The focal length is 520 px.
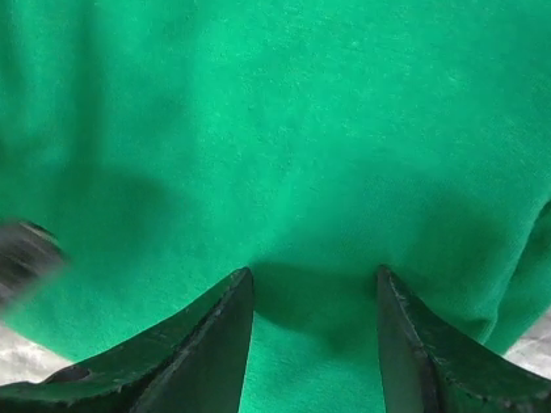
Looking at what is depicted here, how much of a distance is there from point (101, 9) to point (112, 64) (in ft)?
0.045

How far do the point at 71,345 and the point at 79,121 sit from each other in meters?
0.086

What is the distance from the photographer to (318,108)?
124 mm

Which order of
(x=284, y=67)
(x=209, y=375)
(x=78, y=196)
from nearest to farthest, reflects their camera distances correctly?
(x=209, y=375) → (x=284, y=67) → (x=78, y=196)

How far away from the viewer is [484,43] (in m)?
0.104

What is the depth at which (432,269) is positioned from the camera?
0.130 metres

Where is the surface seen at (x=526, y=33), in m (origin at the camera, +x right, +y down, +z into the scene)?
(0.051, -0.035, 0.100)

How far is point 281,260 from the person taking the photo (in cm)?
14.6

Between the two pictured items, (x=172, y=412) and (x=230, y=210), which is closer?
(x=172, y=412)

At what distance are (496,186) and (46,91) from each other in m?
0.123

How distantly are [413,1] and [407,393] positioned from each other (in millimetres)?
77

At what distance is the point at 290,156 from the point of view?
0.132 metres

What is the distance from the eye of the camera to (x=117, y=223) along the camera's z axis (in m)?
0.165

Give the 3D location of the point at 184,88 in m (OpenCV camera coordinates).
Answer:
(-0.023, -0.030, 0.136)

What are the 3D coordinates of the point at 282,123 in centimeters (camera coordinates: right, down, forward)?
(0.2, -2.0, 12.9)

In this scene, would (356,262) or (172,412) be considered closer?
(172,412)

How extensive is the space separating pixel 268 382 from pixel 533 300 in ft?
0.264

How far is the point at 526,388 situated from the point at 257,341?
0.100 meters

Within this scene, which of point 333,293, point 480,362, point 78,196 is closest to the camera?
point 480,362

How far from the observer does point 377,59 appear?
0.373 feet

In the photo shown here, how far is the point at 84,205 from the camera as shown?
0.167 m

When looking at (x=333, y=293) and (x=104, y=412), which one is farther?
(x=333, y=293)

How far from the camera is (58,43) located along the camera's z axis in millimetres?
145
